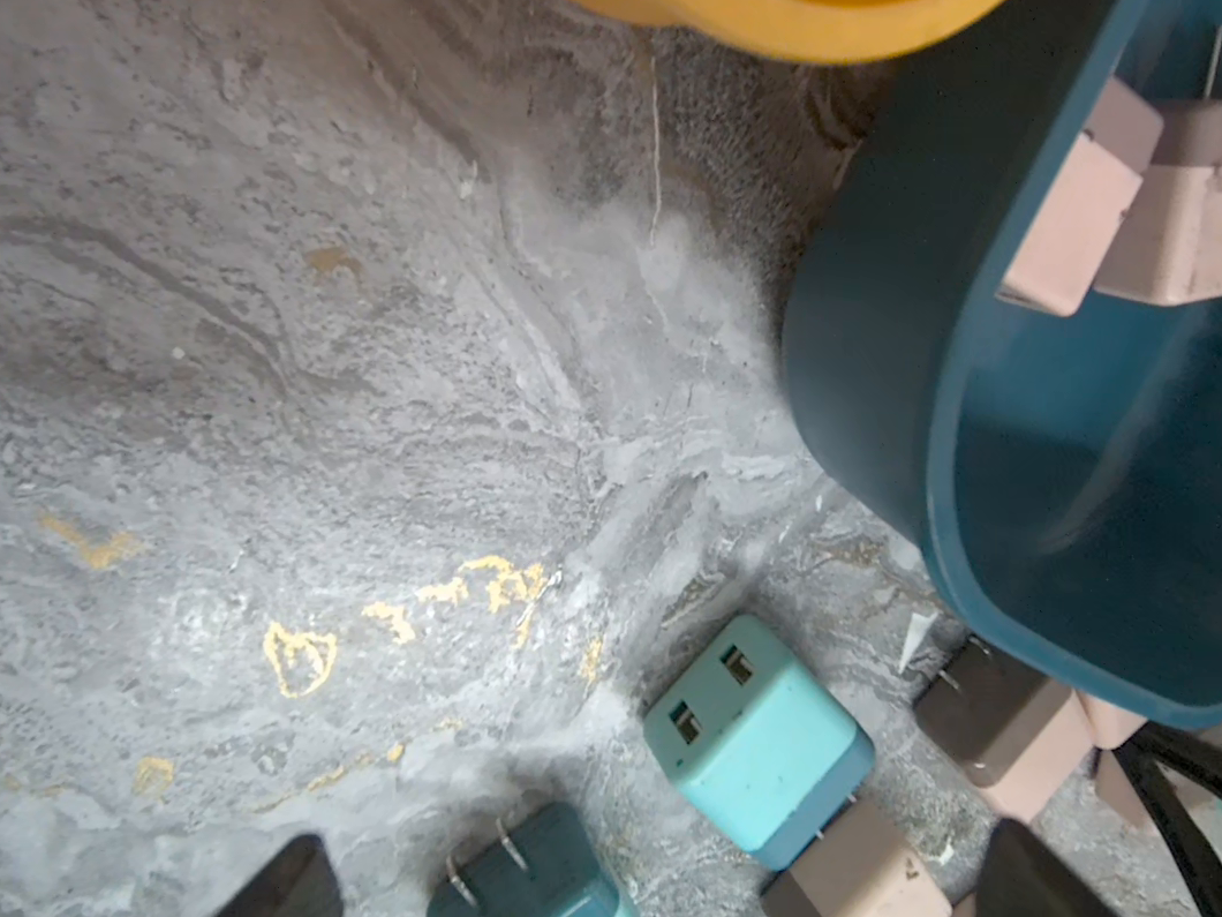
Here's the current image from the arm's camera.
1. Hooking the blue tray at (1141, 476) and towing it rightward across the picture would take it which way, toward the centre or away from the centre?
Away from the centre.
2. To group a napkin with the blue tray at (1141, 476), which side of the photo, left or right, should it be placed on?
Right.
